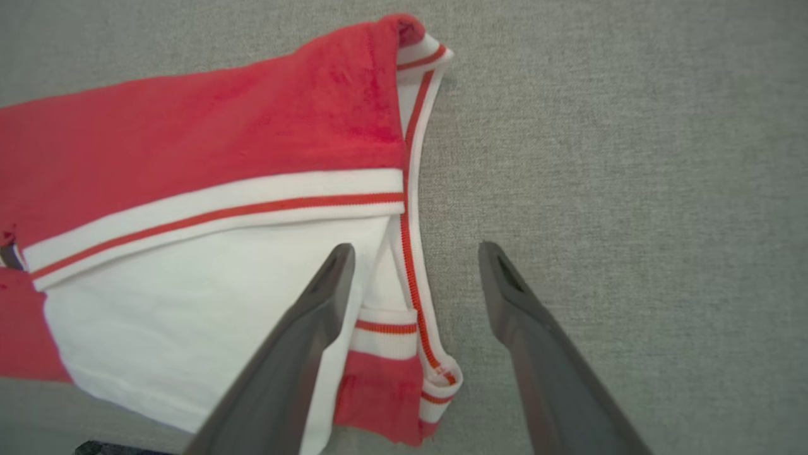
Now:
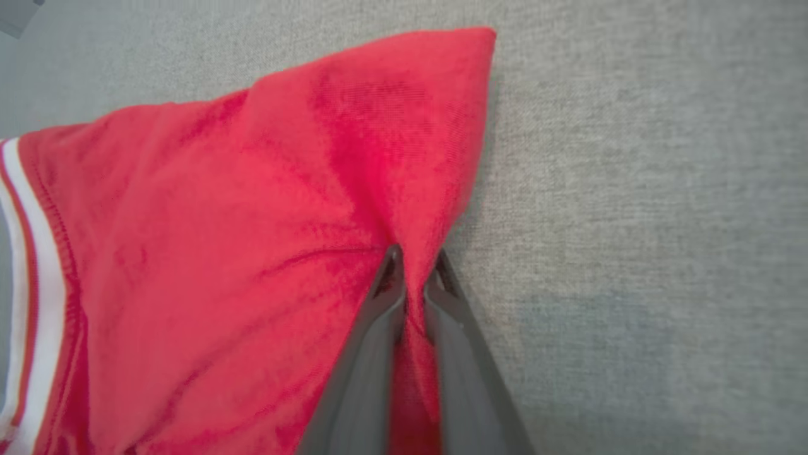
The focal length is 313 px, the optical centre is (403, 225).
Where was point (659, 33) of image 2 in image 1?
[449, 24]
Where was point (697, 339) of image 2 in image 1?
[461, 216]
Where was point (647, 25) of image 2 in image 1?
[442, 19]
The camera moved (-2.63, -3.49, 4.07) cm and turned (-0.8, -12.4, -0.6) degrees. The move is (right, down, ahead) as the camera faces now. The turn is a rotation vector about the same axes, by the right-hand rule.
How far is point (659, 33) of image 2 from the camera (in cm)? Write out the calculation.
Same point in image 1: (449, 24)
Lens distortion: too large to triangulate
Estimated depth ~ 9.1 cm
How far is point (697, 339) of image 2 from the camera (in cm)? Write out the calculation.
Same point in image 1: (461, 216)
Lens distortion: too large to triangulate
Estimated depth ~ 7.9 cm
